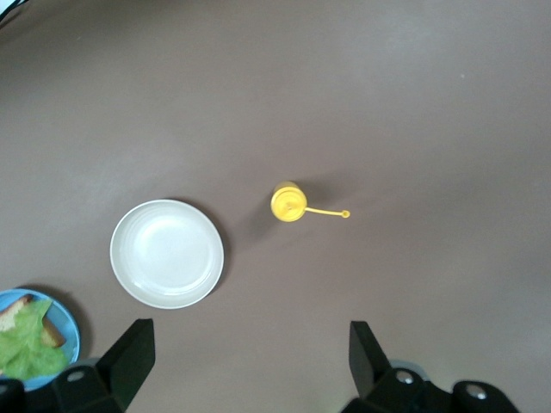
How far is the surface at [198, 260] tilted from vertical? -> 86°
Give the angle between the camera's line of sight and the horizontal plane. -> 81°
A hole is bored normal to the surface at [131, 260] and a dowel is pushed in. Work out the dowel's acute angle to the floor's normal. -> 17°
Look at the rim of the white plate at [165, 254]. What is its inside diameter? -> 0.184 metres
